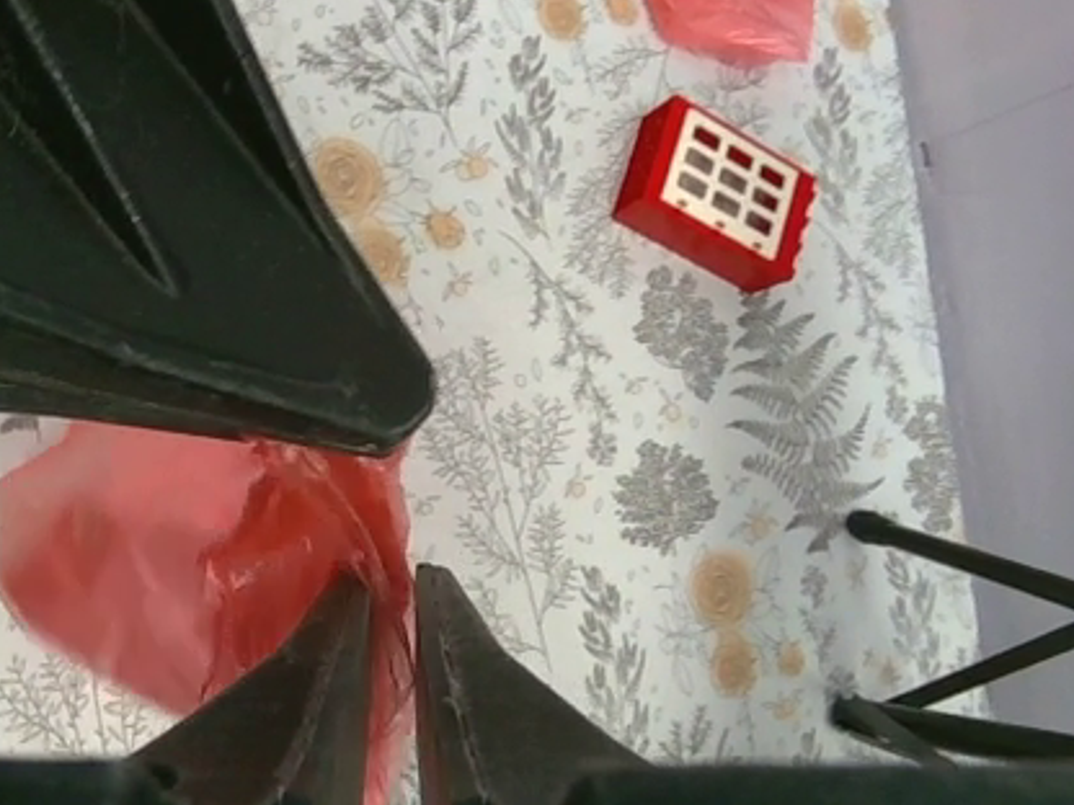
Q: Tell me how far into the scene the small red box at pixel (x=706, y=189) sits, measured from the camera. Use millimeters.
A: 520 millimeters
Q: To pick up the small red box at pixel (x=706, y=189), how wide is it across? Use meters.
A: 0.069 meters
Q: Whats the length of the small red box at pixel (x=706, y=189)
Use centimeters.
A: 10.2 centimeters
